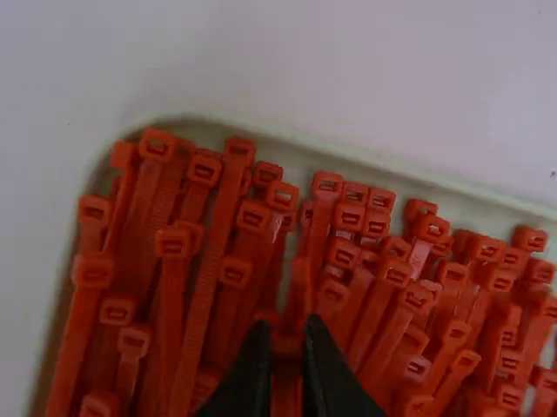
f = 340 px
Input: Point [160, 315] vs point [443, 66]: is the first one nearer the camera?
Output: Yes
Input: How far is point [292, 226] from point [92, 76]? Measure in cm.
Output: The distance is about 7.8 cm.
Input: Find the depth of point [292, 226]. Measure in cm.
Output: It's about 10.8 cm away.
